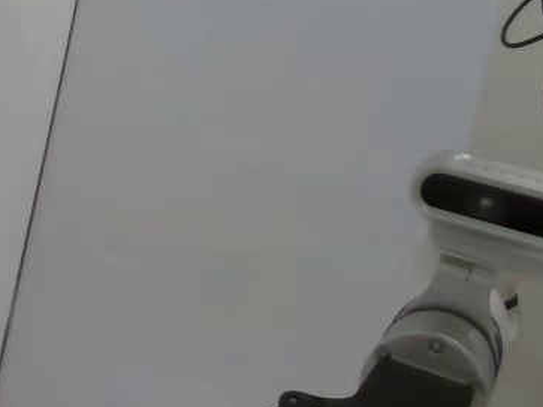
the point at x=253, y=139 distance to camera - 33.1 inches
the point at x=307, y=174 distance to camera - 32.8 inches
the point at x=296, y=376 distance to camera - 32.4 inches
the point at x=365, y=344 distance to camera - 32.2 inches
the point at x=53, y=301 distance to camera - 33.6 inches
